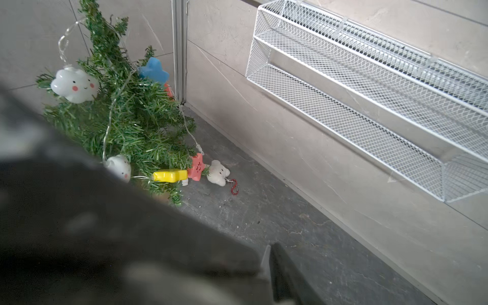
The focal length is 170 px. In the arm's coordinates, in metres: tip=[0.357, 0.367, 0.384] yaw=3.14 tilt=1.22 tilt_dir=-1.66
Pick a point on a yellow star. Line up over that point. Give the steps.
Yellow star: at (169, 176)
Where the gripper would land: (196, 302)
Gap right in the image ~ -0.081 m
Gap up in the image ~ 0.141 m
Image right, in the arm's axes = (cos(yaw), sin(yaw)) = (cos(3.14), sin(3.14)) = (-1.000, 0.002)
Image up, in the arm's axes = (-sin(yaw), cos(yaw)) = (-0.002, -1.000)
Move = gap right * image right + gap up * image up = -0.081 * (-1.000, 0.002) + 0.141 * (-0.002, -1.000) = (0.081, -0.141) m
Goal = tip + move = (0.357, 0.367) + (0.081, -0.141) = (0.438, 0.226) m
Distance to move = sqrt(0.081**2 + (-0.141)**2) = 0.163 m
Lined up before the move (within 0.02 m)? 0.163 >= 0.02, so no
